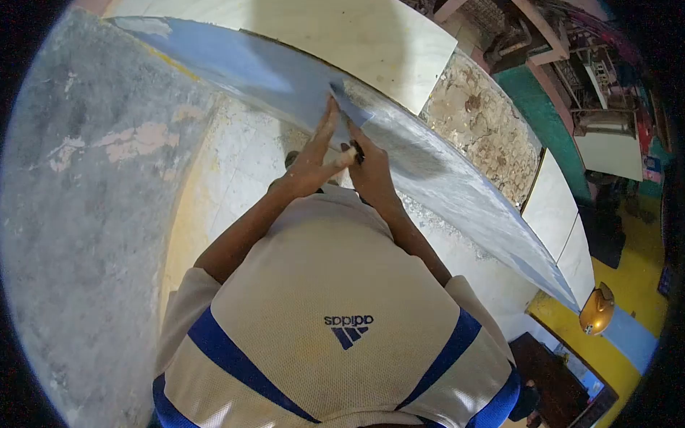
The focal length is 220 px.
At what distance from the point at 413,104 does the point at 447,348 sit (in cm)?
30.0

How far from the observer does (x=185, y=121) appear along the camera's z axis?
3.217 feet

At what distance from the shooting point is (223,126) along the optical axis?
1.33 m

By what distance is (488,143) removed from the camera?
1.026 feet

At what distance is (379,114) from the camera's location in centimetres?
35.4

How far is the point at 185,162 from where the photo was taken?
1.23 m

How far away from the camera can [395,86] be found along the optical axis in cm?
27.1

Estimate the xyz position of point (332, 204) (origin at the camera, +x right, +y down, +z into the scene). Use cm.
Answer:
(-2.1, -1.8, 44.5)

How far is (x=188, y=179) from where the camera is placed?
1.36 m

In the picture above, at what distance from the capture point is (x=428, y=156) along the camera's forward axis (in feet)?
1.44

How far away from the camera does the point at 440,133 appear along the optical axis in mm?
300

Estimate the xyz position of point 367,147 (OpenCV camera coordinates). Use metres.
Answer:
(0.042, -0.109, 0.352)

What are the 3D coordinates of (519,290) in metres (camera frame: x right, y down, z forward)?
(2.075, 0.879, 1.868)
